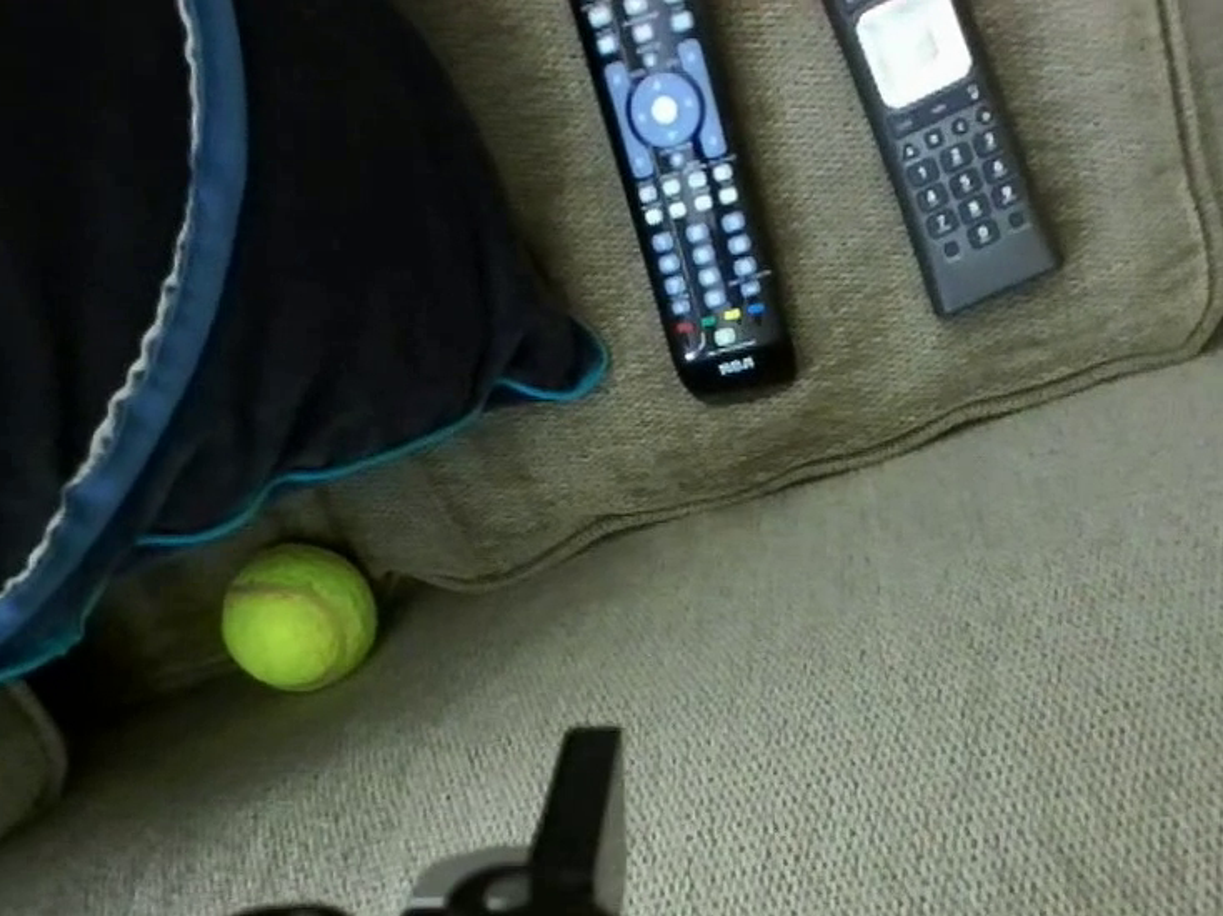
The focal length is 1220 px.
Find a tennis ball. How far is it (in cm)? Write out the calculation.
Position in the image: (300, 613)
Edges: (222, 617), (375, 617)
Span in the image = 375 - 222 = 153 px
Real span ≈ 6.3 cm
Distance = focal length × real span / span in the image = 1220 × 6.3 / 153 = 50.2 cm
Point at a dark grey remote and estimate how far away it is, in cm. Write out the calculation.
Position in the image: (915, 55)
Edges: (885, 158), (1006, 115)
Span in the image = √((1006 - 885)² + (158 - 115)²) = 128 px
Real span ≈ 4.5 cm
Distance = focal length × real span / span in the image = 1220 × 4.5 / 128 = 42.9 cm
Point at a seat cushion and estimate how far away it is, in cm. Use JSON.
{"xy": [953, 668], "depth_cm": 37.2}
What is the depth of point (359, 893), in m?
0.384
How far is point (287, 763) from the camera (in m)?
0.459
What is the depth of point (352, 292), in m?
0.382
